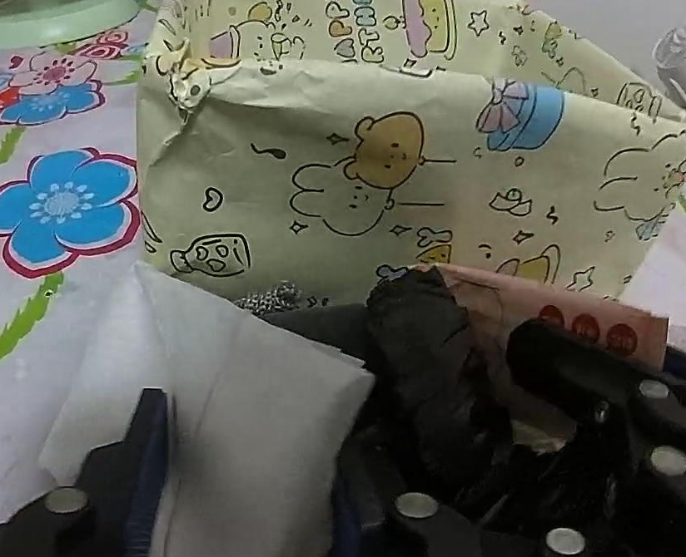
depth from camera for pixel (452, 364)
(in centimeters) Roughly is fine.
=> Looks like 12 centimeters.
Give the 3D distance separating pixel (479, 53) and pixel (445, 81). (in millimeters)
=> I get 174 millimeters.
